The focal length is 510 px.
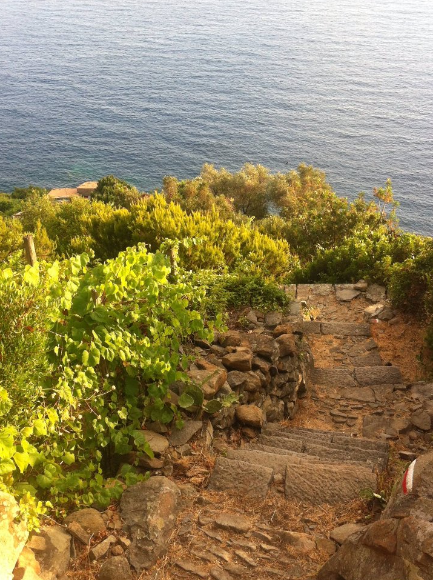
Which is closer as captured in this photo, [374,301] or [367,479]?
[367,479]

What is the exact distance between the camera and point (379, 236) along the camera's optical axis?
11279 millimetres

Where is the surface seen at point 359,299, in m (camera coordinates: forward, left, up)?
(9.69, -2.75, -0.18)

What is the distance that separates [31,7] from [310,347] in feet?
179

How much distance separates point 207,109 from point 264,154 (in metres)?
20.1

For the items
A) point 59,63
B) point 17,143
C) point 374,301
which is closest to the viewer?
point 374,301

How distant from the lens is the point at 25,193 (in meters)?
28.5

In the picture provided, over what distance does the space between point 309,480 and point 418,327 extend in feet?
17.3

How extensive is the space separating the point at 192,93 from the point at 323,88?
20.6 meters

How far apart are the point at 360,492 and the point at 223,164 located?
2297 inches

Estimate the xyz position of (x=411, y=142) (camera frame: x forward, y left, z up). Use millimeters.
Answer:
(54074, -20895, 15758)

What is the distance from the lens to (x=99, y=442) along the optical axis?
3319mm

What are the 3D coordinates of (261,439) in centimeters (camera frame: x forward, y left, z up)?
(478, -43, -142)

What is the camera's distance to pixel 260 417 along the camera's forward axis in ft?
15.9

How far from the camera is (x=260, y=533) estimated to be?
316 cm

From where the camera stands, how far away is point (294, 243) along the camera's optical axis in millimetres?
15410

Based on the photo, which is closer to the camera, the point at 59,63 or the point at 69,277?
the point at 69,277

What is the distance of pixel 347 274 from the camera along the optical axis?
424 inches

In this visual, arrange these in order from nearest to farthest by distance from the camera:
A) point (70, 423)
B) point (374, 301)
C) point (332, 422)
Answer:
point (70, 423)
point (332, 422)
point (374, 301)

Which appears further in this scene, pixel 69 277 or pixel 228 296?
pixel 228 296

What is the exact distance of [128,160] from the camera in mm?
60980

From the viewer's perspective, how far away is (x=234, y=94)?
263 ft

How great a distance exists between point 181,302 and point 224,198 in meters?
30.8
